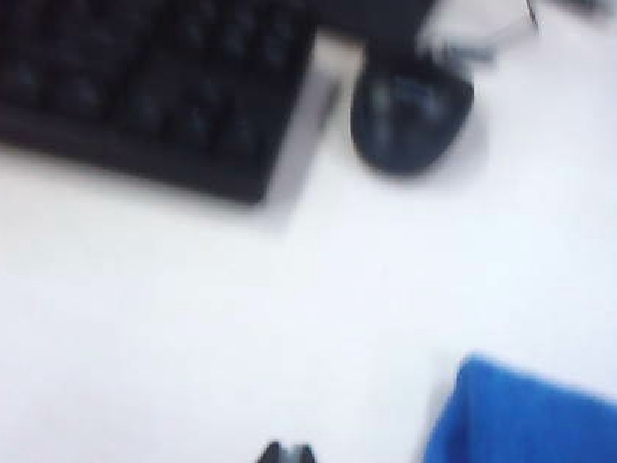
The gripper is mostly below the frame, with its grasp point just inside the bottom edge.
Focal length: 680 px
Is the black mouse at 410,103 further left than the gripper is? Answer: no
Is the black keyboard at 70,48 further left than the gripper is? Answer: yes
